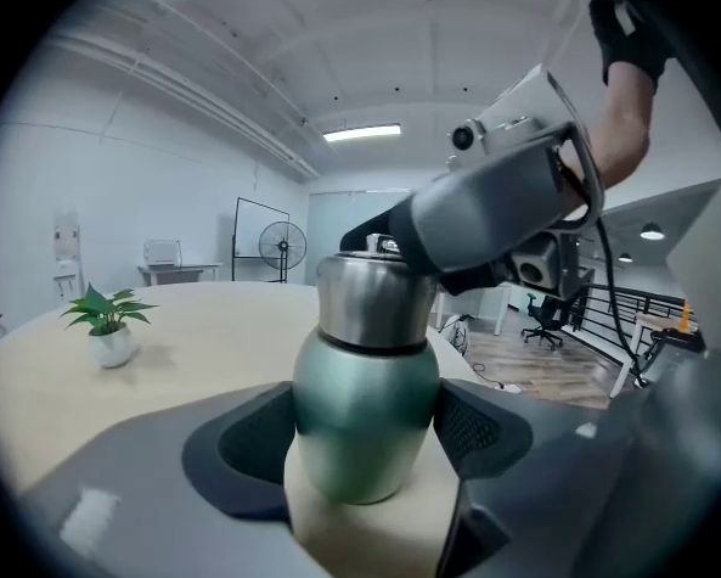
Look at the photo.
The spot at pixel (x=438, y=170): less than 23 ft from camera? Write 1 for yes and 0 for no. 1
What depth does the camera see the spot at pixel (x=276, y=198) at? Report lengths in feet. 10.7 ft.
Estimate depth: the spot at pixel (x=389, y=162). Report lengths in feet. 10.8 ft.
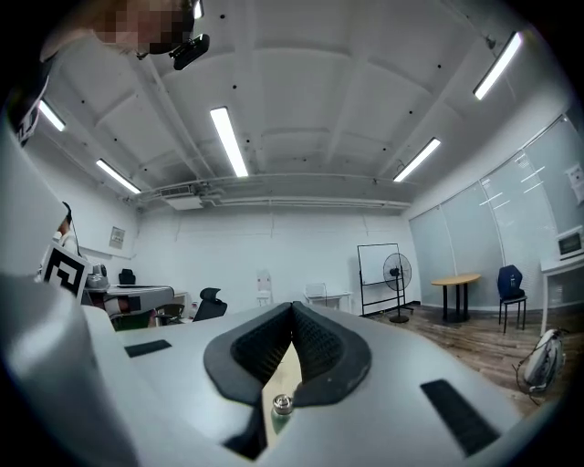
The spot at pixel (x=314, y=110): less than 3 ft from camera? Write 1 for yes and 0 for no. 0
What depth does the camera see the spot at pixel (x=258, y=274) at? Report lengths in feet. 9.1 ft.
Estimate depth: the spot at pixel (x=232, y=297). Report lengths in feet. 8.6 ft.
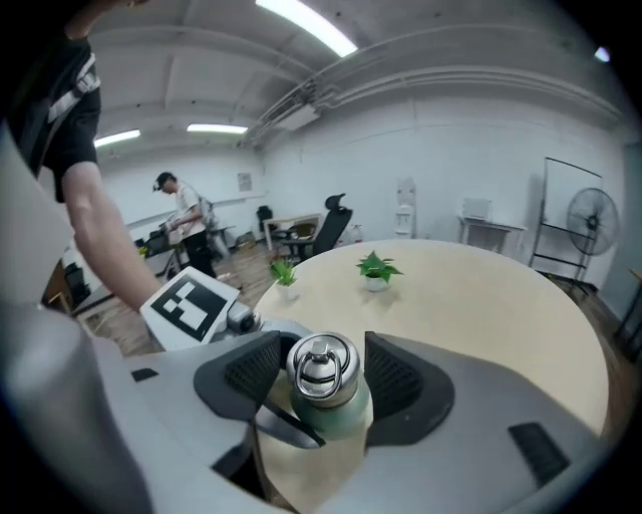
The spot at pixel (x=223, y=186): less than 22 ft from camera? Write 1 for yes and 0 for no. 1
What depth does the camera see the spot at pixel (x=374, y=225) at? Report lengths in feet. 8.8 ft.
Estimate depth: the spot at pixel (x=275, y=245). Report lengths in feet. 12.9 ft.
